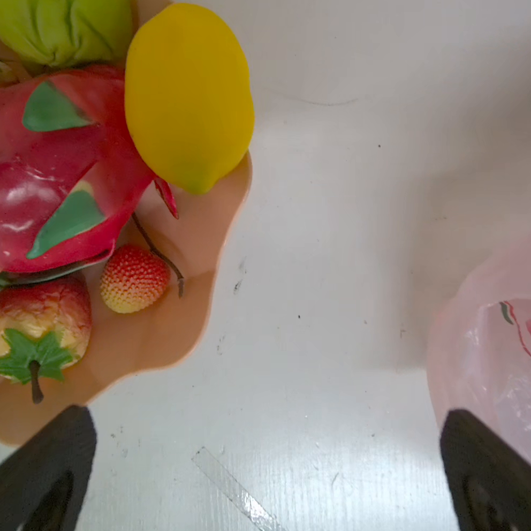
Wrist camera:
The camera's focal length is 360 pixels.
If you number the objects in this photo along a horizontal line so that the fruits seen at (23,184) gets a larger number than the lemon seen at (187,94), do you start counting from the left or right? right
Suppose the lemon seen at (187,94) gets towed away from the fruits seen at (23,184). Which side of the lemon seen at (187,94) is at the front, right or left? right
